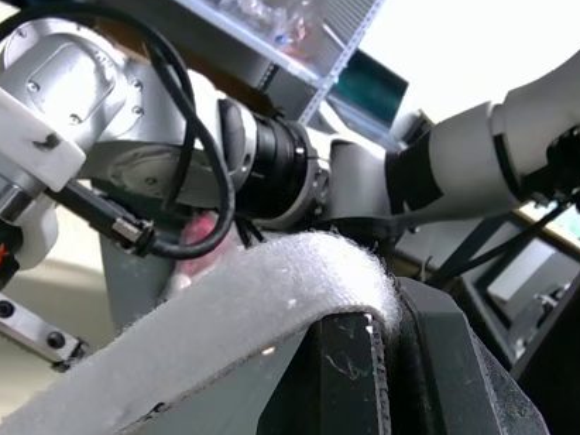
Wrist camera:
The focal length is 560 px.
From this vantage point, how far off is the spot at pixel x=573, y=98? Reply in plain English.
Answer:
The estimated depth of the spot at pixel x=573, y=98 from the camera is 27.5 centimeters.
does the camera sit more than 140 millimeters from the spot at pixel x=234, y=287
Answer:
nope
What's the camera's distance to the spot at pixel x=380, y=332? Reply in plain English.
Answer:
The spot at pixel x=380, y=332 sits 7.5 centimeters from the camera.
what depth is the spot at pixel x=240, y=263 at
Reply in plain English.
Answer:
The camera is separated from the spot at pixel x=240, y=263 by 8.1 centimeters.
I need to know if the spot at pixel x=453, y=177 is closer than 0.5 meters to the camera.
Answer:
yep
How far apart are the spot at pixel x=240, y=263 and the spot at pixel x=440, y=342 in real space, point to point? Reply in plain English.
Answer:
The direct distance between the spot at pixel x=240, y=263 and the spot at pixel x=440, y=342 works out to 3.0 centimeters.
